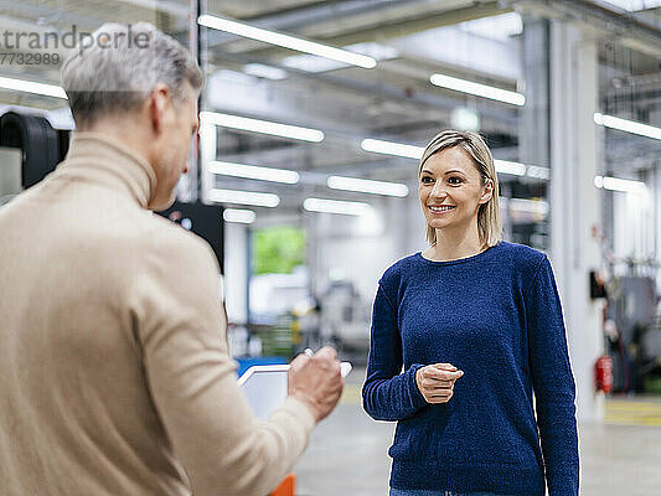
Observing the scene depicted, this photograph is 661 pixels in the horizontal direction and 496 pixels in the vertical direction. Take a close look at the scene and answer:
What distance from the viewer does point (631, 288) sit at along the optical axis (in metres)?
10.5

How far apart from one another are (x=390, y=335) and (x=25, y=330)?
3.68 feet

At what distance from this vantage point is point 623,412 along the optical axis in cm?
905

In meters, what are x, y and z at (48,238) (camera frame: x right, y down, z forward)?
(-0.31, -0.01, 1.02)

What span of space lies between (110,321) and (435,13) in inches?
303

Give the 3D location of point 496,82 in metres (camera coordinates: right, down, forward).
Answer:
(1.57, -1.56, 8.68)

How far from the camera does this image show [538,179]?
27.4ft

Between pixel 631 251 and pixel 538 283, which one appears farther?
pixel 631 251

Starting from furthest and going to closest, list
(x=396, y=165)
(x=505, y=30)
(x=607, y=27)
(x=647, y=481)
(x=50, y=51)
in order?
(x=396, y=165)
(x=505, y=30)
(x=607, y=27)
(x=647, y=481)
(x=50, y=51)

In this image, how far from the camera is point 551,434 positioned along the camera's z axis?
1.85m

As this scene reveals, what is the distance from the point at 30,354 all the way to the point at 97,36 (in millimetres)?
405

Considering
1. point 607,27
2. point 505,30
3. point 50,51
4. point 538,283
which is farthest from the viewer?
point 505,30

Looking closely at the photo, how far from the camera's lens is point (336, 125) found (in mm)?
15547

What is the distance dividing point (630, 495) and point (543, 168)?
3.59m

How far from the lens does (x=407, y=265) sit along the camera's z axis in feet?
6.70

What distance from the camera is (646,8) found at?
538 cm

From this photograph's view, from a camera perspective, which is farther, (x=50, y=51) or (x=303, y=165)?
(x=303, y=165)

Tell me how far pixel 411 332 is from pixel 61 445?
3.33 ft

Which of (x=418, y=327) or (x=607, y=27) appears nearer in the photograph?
(x=418, y=327)

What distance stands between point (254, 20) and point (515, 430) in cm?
785

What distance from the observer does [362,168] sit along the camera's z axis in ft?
58.4

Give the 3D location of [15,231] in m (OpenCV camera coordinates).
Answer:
(-0.36, -0.02, 1.06)

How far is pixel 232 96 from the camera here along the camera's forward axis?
13142mm
